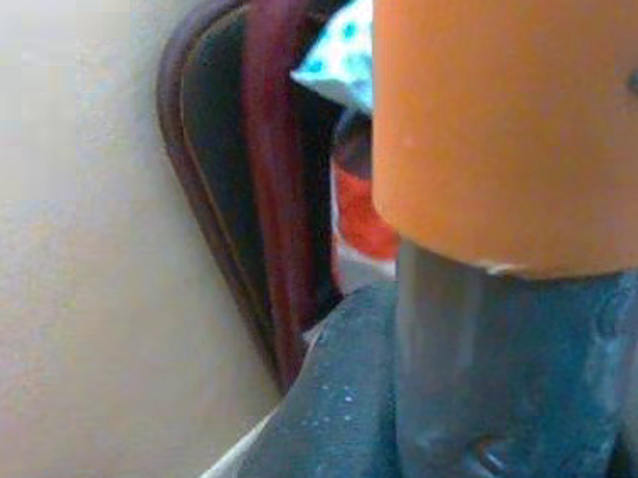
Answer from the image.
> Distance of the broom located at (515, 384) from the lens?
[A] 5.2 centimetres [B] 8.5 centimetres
A
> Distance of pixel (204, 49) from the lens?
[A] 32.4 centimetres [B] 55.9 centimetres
B
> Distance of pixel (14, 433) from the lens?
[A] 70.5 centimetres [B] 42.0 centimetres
A
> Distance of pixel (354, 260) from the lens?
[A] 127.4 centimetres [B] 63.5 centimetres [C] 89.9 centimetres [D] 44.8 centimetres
B
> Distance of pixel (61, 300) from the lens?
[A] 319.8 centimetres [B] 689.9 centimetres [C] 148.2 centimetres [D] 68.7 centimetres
D
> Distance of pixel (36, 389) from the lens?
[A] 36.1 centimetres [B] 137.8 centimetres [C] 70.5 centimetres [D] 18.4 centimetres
C
